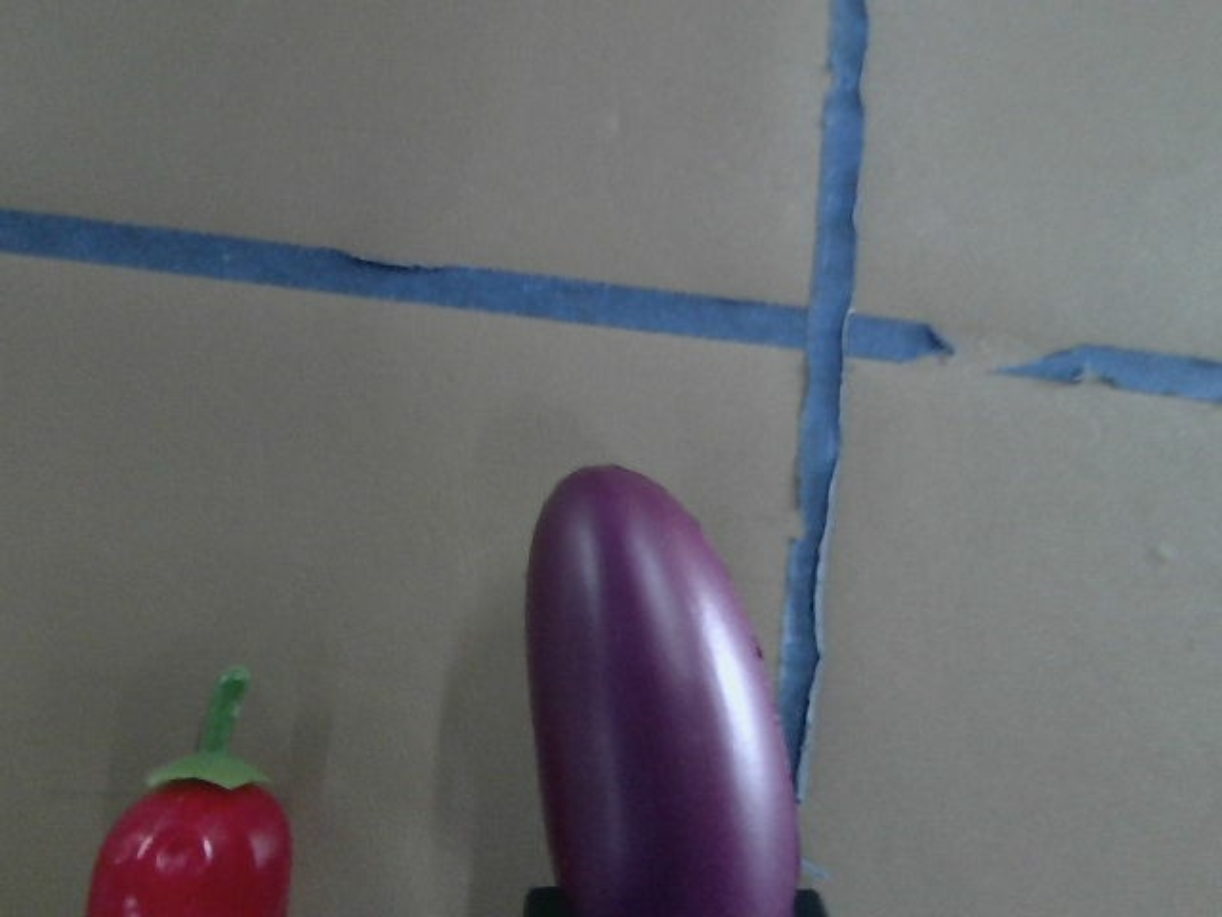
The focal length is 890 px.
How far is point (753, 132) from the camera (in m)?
0.209
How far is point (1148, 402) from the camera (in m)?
0.204
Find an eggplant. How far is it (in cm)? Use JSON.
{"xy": [663, 768], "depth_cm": 12.9}
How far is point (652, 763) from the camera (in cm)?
13.0
